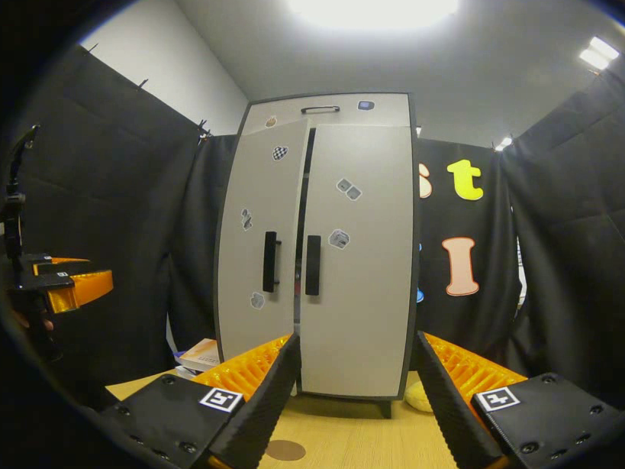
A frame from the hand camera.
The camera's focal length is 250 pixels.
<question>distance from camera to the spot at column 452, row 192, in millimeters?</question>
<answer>1059 mm</answer>
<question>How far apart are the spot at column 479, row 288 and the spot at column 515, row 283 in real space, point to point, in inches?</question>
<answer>8 in</answer>
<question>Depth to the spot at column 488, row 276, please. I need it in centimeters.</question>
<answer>90 cm</answer>
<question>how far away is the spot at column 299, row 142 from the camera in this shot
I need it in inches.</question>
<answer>25 in</answer>
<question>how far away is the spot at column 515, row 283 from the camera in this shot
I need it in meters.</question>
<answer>0.83 m</answer>
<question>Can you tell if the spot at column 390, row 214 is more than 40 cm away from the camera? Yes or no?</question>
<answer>yes</answer>
